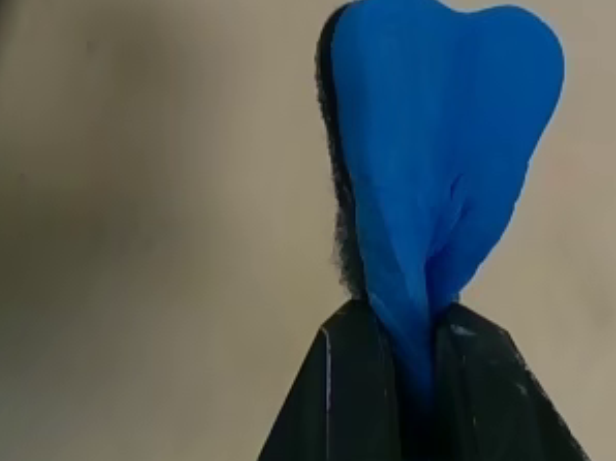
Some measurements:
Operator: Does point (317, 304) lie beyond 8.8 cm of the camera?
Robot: yes
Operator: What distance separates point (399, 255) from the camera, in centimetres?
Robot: roughly 11.3 cm
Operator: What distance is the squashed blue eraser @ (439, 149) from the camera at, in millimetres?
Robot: roughly 120 mm
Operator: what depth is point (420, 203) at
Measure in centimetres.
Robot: roughly 11.8 cm
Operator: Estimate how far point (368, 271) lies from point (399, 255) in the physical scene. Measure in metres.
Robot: roughly 0.005 m
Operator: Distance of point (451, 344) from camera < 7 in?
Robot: yes
